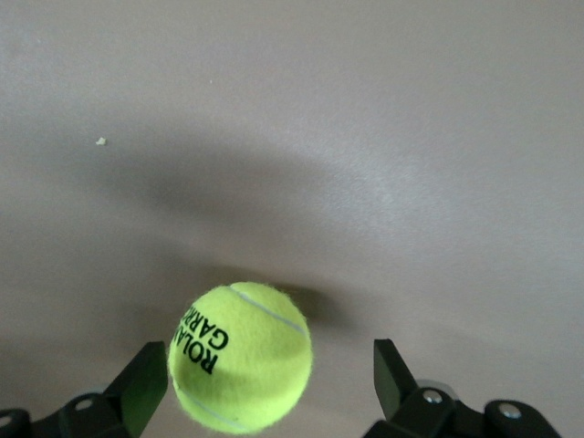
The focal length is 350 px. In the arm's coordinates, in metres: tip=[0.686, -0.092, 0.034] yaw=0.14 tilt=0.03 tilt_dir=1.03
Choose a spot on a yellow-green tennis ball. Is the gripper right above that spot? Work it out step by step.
Yellow-green tennis ball: pixel (240, 351)
Where the gripper would land: (270, 349)
Gap right in the image ≈ -0.011 m
Gap up in the image ≈ 0.009 m
Image right, in the arm's axes = (cos(yaw), sin(yaw)) = (cos(0.14), sin(0.14)) = (0.990, 0.140)
Image up, in the arm's axes = (-sin(yaw), cos(yaw)) = (-0.140, 0.990)
Move = gap right × image right + gap up × image up = -0.011 × (0.990, 0.140) + 0.009 × (-0.140, 0.990) = (-0.012, 0.007) m
New position = tip + move = (0.686, -0.092) + (-0.012, 0.007) = (0.674, -0.085) m
Length of the move = √((-0.012)² + 0.007²) = 0.014 m
Lined up (within 0.02 m)? 0.014 < 0.02, so yes
